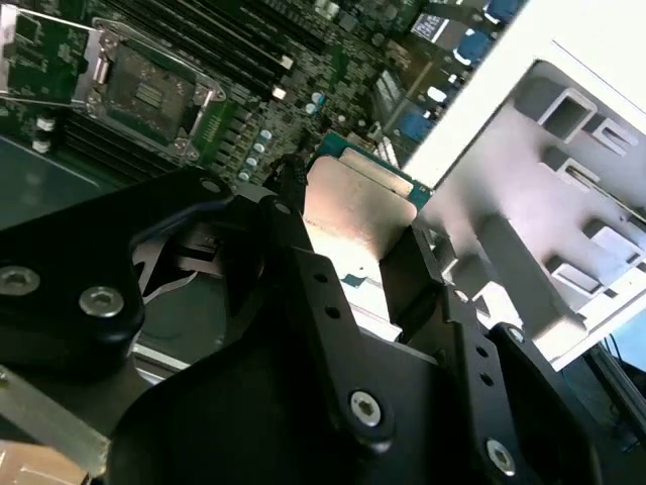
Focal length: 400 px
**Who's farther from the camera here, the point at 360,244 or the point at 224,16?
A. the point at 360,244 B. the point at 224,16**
B

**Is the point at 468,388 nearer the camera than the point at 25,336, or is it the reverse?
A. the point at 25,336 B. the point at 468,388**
A

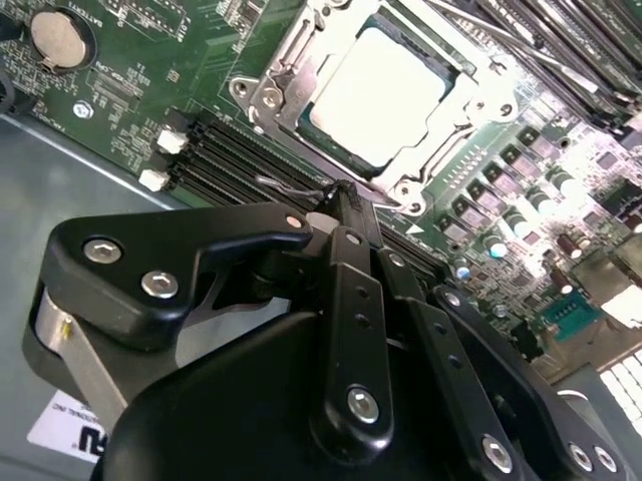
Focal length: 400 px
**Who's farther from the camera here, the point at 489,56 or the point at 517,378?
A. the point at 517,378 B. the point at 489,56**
B

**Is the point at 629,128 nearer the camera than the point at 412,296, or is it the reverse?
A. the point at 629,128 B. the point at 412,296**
B

